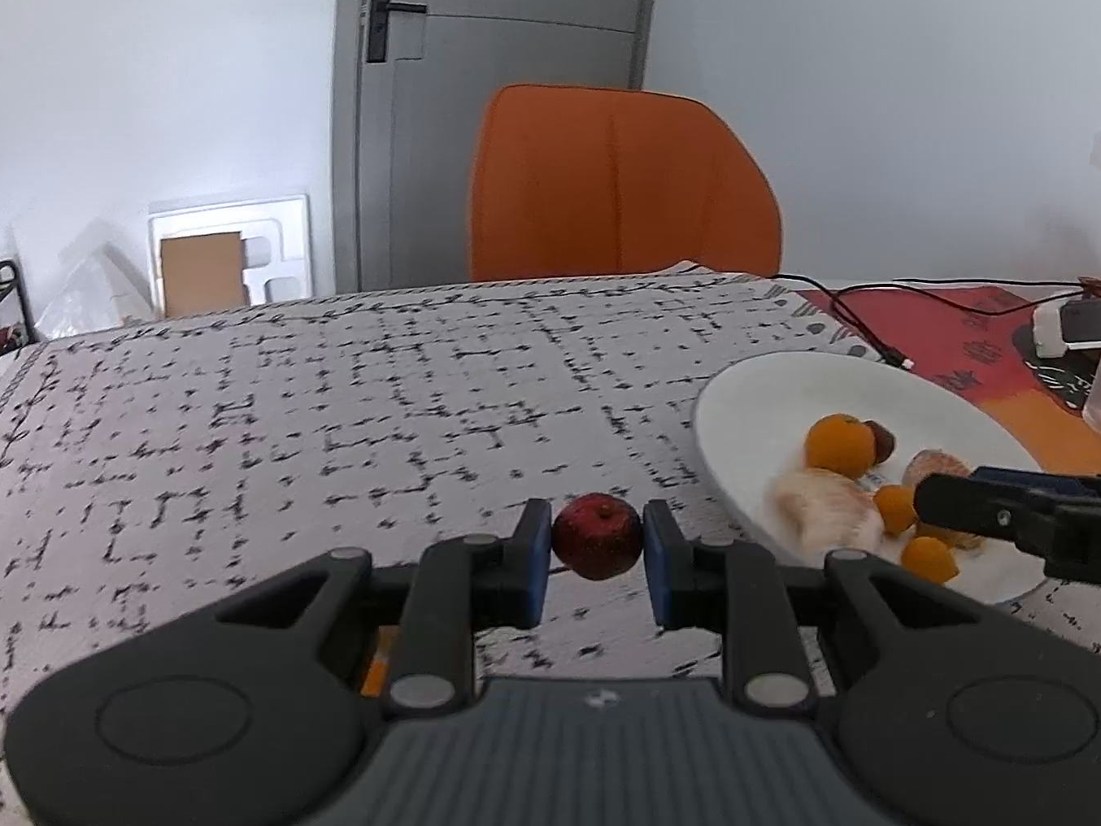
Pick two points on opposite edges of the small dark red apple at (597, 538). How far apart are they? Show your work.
Physical size: about 2.0 cm
Opposite edges: (597, 493), (597, 581)
Size in pixels = 581 - 493 = 88 px
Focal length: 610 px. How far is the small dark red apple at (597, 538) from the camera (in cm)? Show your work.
Distance = focal length * physical size / size in pixels = 610 * 2.0 / 88 = 13.9 cm
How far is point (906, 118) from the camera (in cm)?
89.2
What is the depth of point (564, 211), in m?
0.73
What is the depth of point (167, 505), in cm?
22.4
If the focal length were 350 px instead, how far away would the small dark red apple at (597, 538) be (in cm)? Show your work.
Distance = focal length * physical size / size in pixels = 350 * 2.0 / 88 = 8.0 cm
